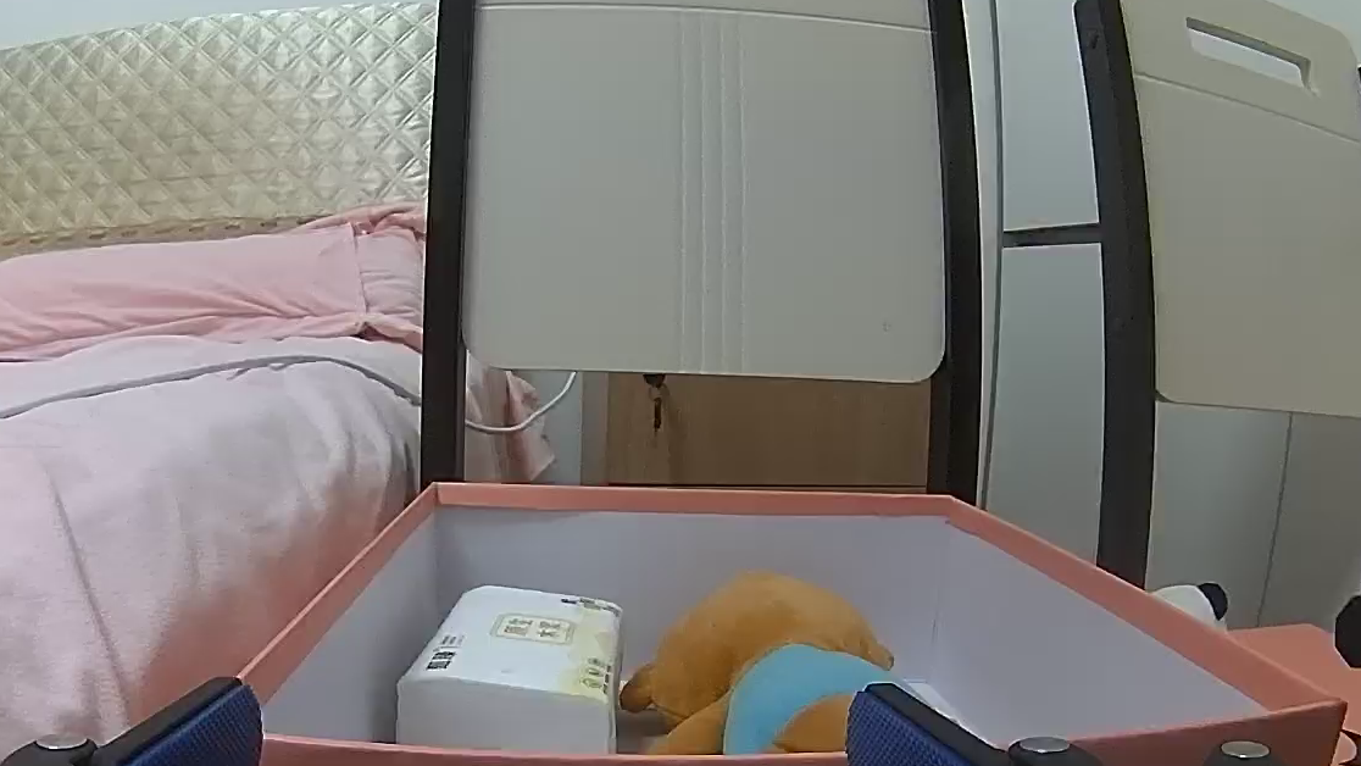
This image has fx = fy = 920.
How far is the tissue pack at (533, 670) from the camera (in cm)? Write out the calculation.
True size: about 8.5 cm
Edge pixels: (411, 664), (618, 675)
Size in pixels = sqrt((618 - 411)^2 + (675 - 664)^2) = 207 px
Depth = focal length * true size / size in pixels = 920 * 8.5 / 207 = 37.8 cm
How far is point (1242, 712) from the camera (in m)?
0.209
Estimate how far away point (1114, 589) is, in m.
0.307
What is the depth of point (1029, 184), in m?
1.248
